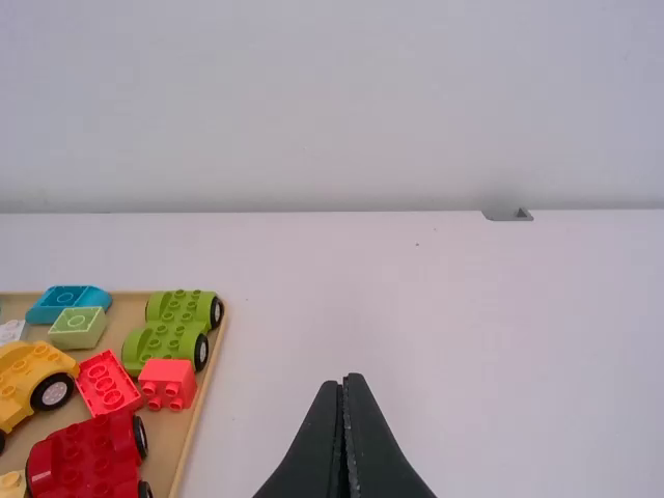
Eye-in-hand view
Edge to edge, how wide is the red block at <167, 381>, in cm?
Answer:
4 centimeters.
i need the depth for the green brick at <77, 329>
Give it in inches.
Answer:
13 inches.
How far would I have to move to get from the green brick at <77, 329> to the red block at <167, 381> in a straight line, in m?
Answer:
0.12 meters.
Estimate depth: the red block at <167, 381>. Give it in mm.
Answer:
284 millimeters.
